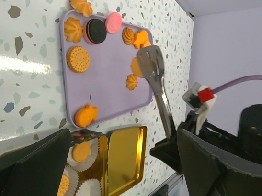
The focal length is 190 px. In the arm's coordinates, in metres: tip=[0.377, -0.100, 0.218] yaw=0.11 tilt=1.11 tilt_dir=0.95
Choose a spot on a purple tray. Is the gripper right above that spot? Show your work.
Purple tray: pixel (106, 90)
Spot straight below the gripper: (11, 107)
Error right in the image ≈ 0.196 m
Error up in the image ≈ 0.019 m
Image right, in the arm's axes = (cos(yaw), sin(yaw)) = (cos(0.11), sin(0.11)) = (0.994, 0.110)
Image up, in the arm's axes = (-sin(yaw), cos(yaw)) = (-0.110, 0.994)
Move = error right × image right + error up × image up = 0.196 × (0.994, 0.110) + 0.019 × (-0.110, 0.994) = (0.193, 0.040) m
New position = tip + move = (0.377, -0.100) + (0.193, 0.040) = (0.570, -0.060) m
Distance to move = √(0.193² + 0.040²) = 0.197 m
Lined up (within 0.02 m)? 0.197 ≥ 0.02, so no
